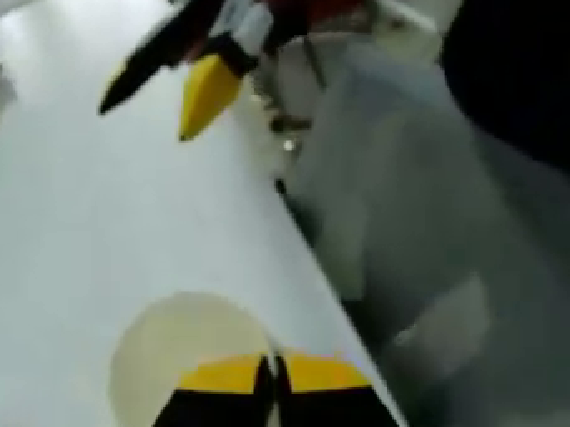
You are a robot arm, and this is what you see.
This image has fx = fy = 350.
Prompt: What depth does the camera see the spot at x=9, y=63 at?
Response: Around 658 millimetres.

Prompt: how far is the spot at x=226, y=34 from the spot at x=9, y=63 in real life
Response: Around 878 millimetres.

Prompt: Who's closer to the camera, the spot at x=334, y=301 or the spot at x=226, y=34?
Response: The spot at x=226, y=34.

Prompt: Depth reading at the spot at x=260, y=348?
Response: Around 122 millimetres.

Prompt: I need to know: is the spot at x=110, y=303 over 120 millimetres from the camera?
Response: Yes.

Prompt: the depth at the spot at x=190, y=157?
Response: Around 374 millimetres.

